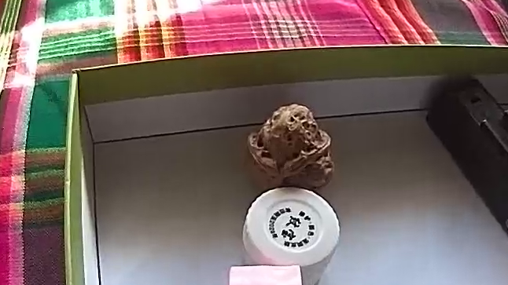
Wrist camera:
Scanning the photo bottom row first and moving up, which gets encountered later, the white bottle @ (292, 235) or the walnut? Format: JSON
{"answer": "the walnut"}

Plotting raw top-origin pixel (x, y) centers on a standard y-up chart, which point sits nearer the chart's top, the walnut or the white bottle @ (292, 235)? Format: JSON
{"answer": "the white bottle"}

